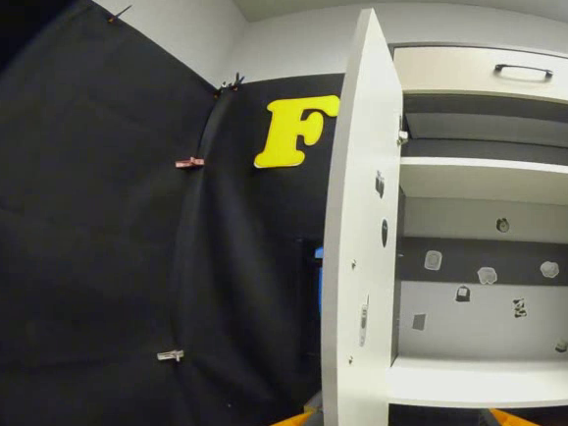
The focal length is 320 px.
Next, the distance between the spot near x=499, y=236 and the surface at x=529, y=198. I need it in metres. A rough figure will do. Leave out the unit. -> 0.10
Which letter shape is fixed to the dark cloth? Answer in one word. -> F
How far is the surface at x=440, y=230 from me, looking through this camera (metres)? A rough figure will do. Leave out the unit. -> 0.54
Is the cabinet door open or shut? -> Open
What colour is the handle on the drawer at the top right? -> The drawer handle is black.
